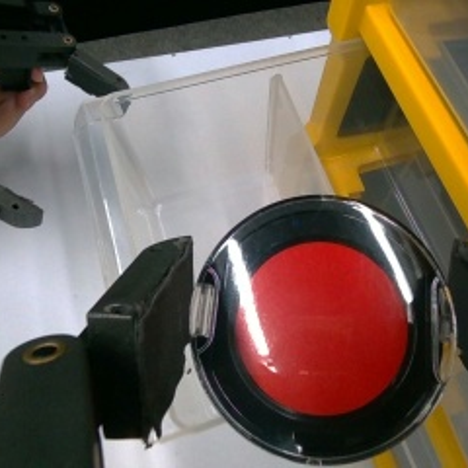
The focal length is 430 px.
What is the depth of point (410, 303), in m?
0.084
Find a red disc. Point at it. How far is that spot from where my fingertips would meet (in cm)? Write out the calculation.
Where the fingertips would meet: pixel (311, 258), depth ≈ 11.2 cm
Red disc: pixel (322, 314), depth ≈ 8.4 cm
Ahead = object depth − fingertip depth = 8.4 − 11.2 = -2.8 cm
Right of the fingertips ≈ 0.0 cm
Down from the fingertips ≈ 1.0 cm
Total distance = √(ahead² + right² + down²) = √((-2.8)² + 0.0² + 1.0²) = 3.0 cm
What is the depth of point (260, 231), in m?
0.089
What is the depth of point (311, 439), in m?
0.078
